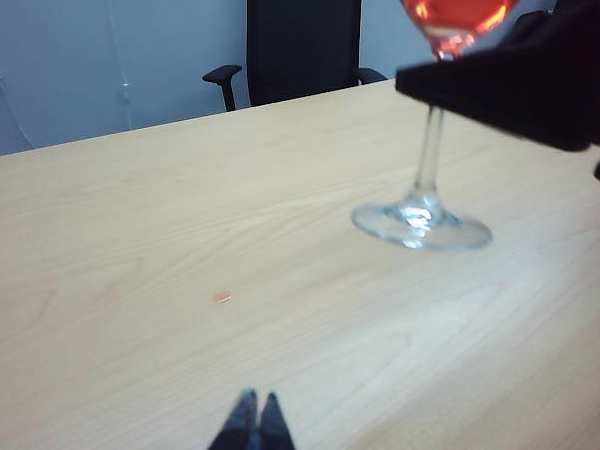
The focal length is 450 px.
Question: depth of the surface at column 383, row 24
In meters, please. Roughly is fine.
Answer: 2.20 meters, roughly.

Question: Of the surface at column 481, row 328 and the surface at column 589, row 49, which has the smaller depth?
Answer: The surface at column 589, row 49 is closer to the camera.

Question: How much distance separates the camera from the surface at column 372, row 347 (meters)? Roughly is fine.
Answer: Looks like 0.31 meters.

